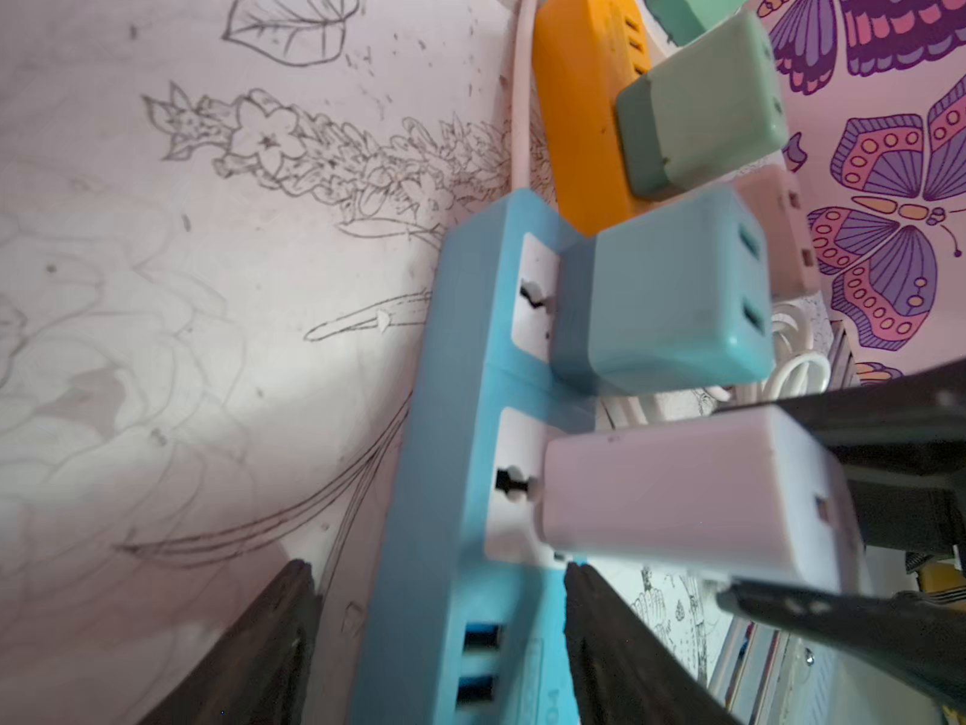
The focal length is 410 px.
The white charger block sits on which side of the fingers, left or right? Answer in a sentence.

That's right.

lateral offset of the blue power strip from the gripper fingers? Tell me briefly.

0.4 cm to the right, roughly.

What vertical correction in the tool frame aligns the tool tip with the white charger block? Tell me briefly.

About 3.4 cm up.

